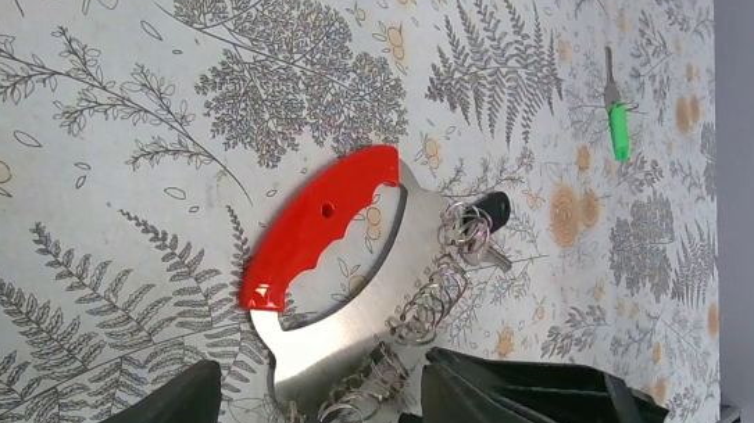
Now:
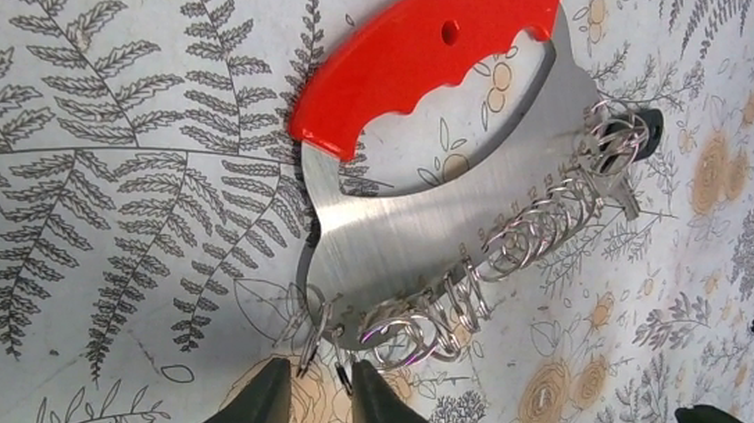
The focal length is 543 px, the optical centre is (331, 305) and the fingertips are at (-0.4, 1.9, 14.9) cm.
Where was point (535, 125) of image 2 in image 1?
[406, 240]
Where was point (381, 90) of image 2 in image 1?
[292, 261]
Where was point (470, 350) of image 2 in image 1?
[404, 401]
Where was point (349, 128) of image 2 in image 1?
[278, 291]
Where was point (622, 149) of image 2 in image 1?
[475, 234]
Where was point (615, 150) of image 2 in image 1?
[471, 236]
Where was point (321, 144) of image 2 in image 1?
[263, 307]
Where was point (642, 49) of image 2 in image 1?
[475, 157]
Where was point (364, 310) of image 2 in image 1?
[319, 400]
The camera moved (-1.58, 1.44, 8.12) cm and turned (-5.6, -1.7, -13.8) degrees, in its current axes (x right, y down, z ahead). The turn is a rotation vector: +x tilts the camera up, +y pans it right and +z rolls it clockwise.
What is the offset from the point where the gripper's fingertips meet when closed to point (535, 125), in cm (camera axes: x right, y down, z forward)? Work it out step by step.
In image 1: (406, 240)
Lens distortion: small
With the camera's turn undone = (406, 240) rotated by (5.6, 1.7, 13.8) degrees = (444, 208)
Shift in x = 444 - 535 = -91 px
Pixels from centre = 444 - 331 = 113 px
Depth = (focal length * move right - pixels from centre * move ahead) / shift = (543 * (-1.58) - 113 * 8.12) / (-91) = (-857.94 - 917.56) / (-91) = -1775.5 / (-91) = 19.5 cm
Right of the camera = (x - centre x) * depth / focal length = (535 - 331) * 19.5 / 543 = 7.3 cm
Down from the camera = (y - centre y) * depth / focal length = (125 - 305) * 19.5 / 543 = -6.5 cm
From the fingertips = (right, down, depth) - fingertips = (7.3, -6.5, 19.5) - (-0.4, 1.9, 14.9) = (7.7, -8.4, 4.6) cm
Between the fingers? no
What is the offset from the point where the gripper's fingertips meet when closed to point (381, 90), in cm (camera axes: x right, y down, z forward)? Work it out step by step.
In image 1: (292, 261)
Lens distortion: small
With the camera's turn undone = (292, 261) rotated by (5.6, 1.7, 13.8) degrees = (326, 201)
Shift in y = 201 - 90 = 111 px
Pixels from centre = 201 - 305 = -104 px
Depth = (focal length * move down - pixels from centre * move ahead) / shift = (543 * 1.44 - (-104) * 8.12) / 111 = (781.92 - (-844.48)) / 111 = 1626.4 / 111 = 14.7 cm
Right of the camera = (x - centre x) * depth / focal length = (381 - 331) * 14.7 / 543 = 1.4 cm
Down from the camera = (y - centre y) * depth / focal length = (90 - 305) * 14.7 / 543 = -5.8 cm
From the fingertips = (right, down, depth) - fingertips = (1.4, -5.8, 14.7) - (-0.4, 1.9, 14.9) = (1.8, -7.7, -0.2) cm
Between the fingers? no
